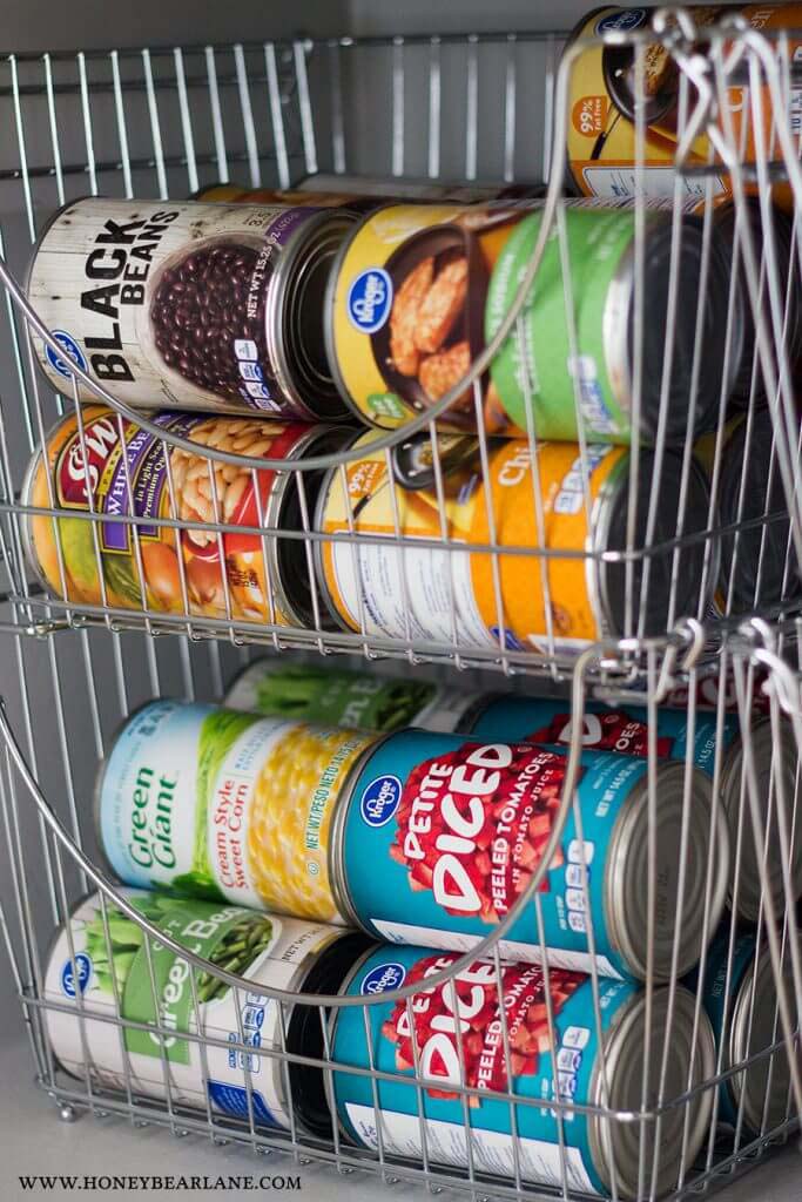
Would a ruler show the black beans can at [191, 303] as wider than 0.05 meters?
A) No
B) Yes
Answer:
B)
Please check if the chili can at [471, 289]'s width goes beyond 0.05 meters.
A) Yes
B) No
Answer:
A)
Exceeds 0.05 meters in width: the green beans can at [194, 1005]?
A) Yes
B) No
Answer:
A)
